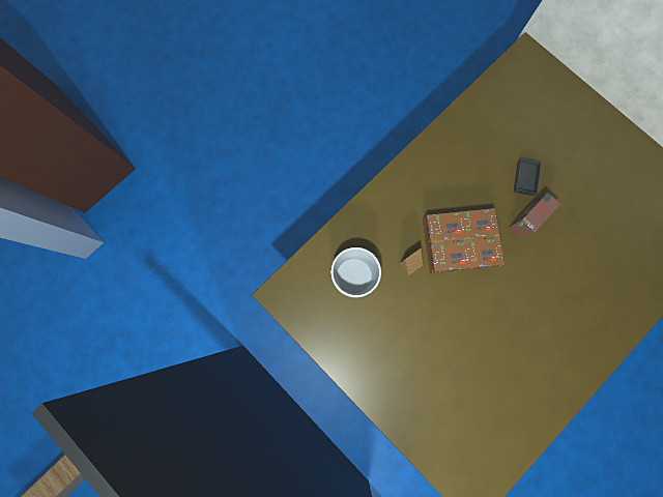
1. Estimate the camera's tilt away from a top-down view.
10°
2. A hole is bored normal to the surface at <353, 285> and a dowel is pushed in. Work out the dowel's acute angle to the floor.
90°
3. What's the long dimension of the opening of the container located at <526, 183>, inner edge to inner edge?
3 inches
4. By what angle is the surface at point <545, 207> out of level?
0°
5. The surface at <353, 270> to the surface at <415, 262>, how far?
7 inches
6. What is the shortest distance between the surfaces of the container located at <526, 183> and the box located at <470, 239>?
4 inches
